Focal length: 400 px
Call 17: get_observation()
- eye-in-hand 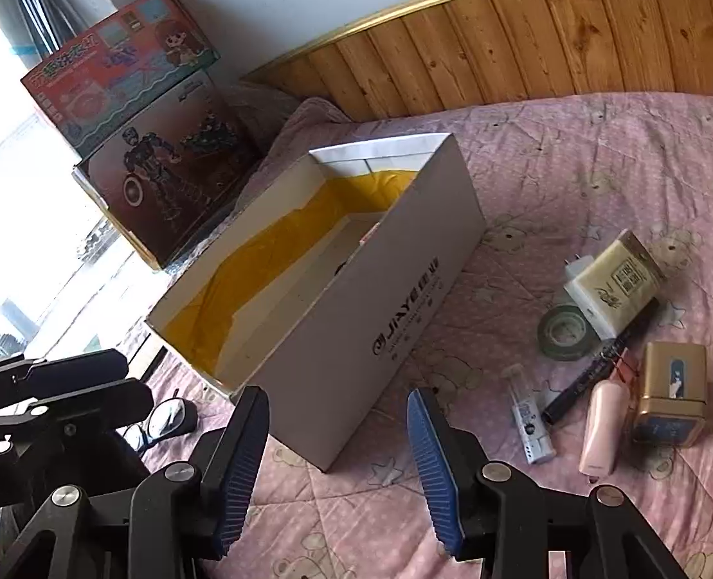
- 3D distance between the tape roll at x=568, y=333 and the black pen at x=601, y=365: 0.043 m
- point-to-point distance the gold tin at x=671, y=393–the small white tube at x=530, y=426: 0.101 m
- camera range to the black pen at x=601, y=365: 0.239 m
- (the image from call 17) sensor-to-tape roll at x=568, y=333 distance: 0.276 m
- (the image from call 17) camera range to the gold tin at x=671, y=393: 0.169 m
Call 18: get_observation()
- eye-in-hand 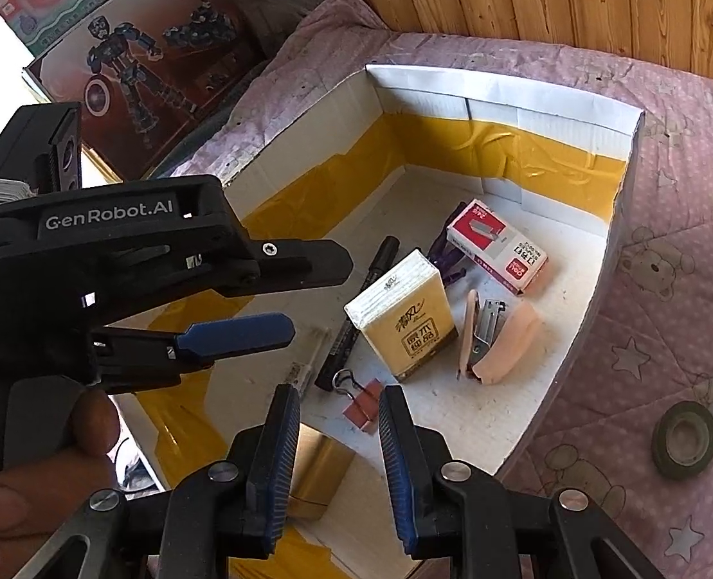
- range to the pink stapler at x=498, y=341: 0.230 m
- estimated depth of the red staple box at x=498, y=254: 0.264 m
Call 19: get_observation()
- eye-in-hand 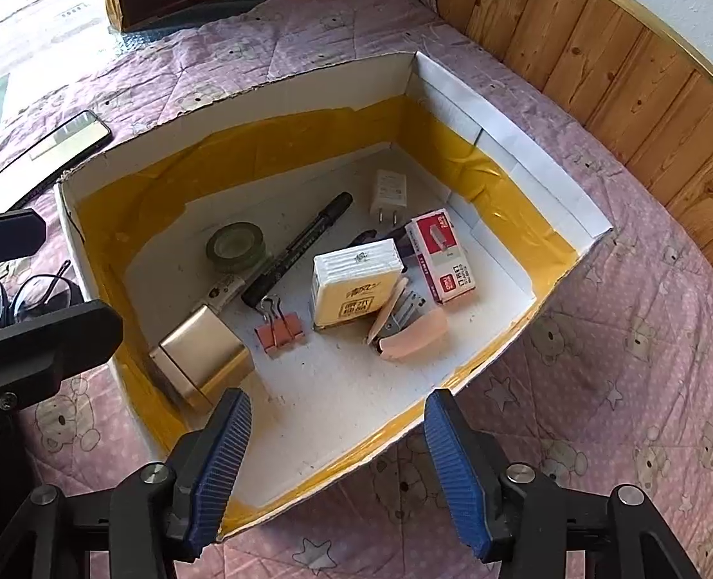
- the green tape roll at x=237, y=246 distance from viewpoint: 0.306 m
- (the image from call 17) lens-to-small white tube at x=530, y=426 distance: 0.240 m
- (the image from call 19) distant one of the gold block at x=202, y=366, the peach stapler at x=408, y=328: the peach stapler
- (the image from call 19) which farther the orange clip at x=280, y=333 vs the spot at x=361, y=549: the orange clip at x=280, y=333
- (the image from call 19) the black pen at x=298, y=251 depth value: 0.311 m
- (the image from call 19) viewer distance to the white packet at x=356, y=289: 0.250 m
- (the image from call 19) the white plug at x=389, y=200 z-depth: 0.340 m
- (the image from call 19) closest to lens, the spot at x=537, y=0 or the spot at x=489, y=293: the spot at x=489, y=293
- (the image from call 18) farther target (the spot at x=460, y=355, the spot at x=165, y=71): the spot at x=165, y=71
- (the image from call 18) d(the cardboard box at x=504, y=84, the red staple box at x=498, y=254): 0.118 m
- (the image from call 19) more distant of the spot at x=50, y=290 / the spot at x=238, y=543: the spot at x=50, y=290
